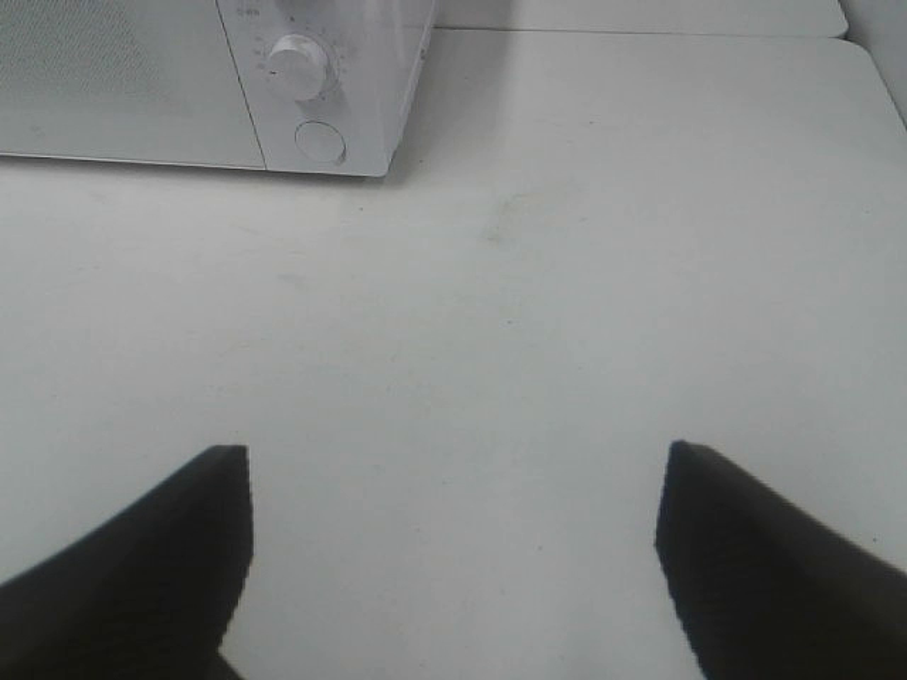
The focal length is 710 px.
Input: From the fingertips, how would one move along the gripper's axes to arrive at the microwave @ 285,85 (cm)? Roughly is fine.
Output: left 10 centimeters; up 5 centimeters; forward 37 centimeters
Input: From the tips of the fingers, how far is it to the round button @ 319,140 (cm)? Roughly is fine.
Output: 42 centimeters
